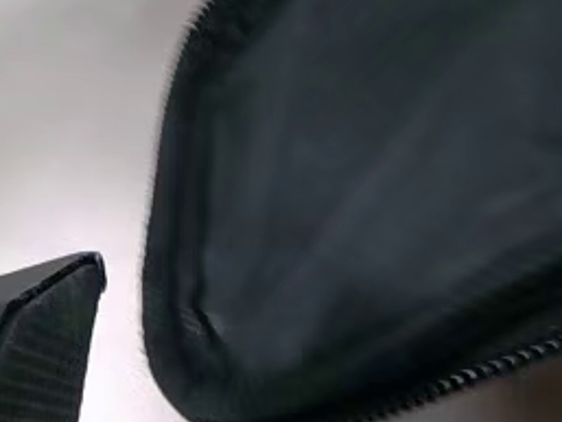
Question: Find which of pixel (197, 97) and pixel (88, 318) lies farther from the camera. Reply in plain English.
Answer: Seen from the camera, of pixel (197, 97) and pixel (88, 318) the further one is pixel (197, 97).

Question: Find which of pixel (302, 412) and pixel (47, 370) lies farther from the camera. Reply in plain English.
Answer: Seen from the camera, of pixel (302, 412) and pixel (47, 370) the further one is pixel (302, 412).

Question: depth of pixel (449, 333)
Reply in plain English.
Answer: The camera is separated from pixel (449, 333) by 9.7 centimeters.

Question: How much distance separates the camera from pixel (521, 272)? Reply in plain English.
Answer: Along the camera's viewing axis, pixel (521, 272) is 9.2 centimeters out.

